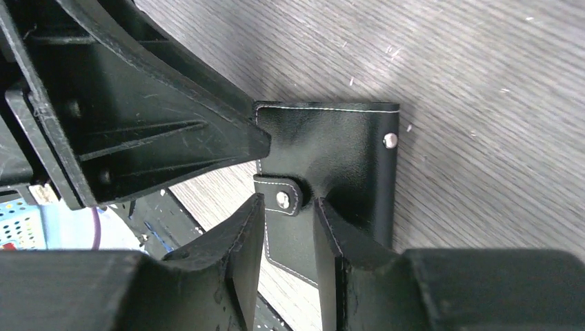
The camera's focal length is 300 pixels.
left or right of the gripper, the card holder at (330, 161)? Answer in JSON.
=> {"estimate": "right"}
